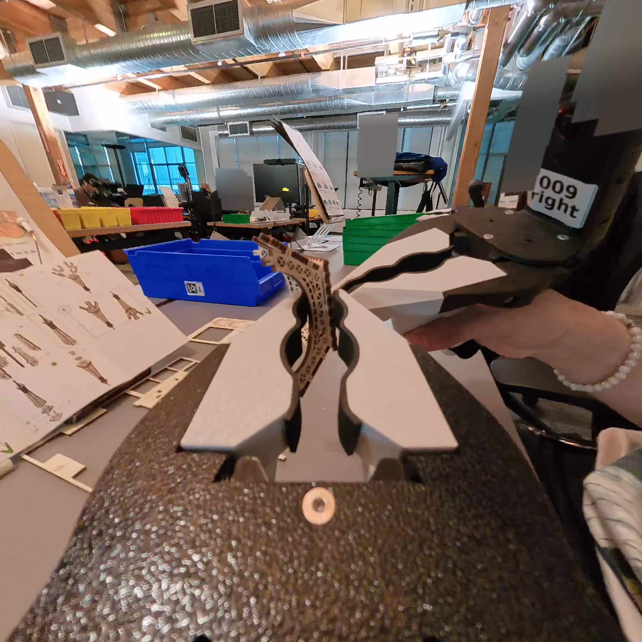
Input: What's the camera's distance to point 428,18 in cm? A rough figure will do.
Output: It's 268cm away.
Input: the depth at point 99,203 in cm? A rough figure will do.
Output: That's 206cm.
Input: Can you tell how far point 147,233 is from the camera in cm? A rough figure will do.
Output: Looks like 198cm.
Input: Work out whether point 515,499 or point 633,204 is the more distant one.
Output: Point 633,204, by depth.
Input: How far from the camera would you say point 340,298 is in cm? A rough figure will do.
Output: Around 12cm.
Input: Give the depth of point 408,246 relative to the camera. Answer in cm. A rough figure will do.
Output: 18cm.
